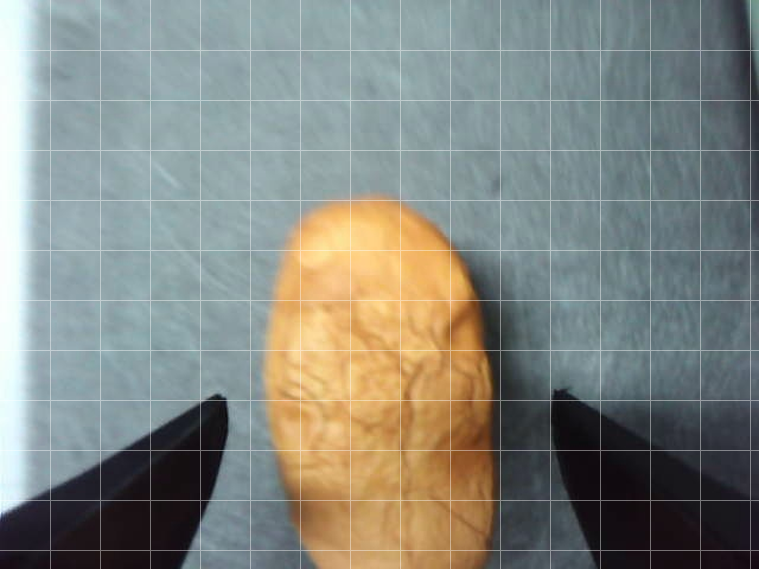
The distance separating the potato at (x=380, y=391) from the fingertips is 0.5 inches.
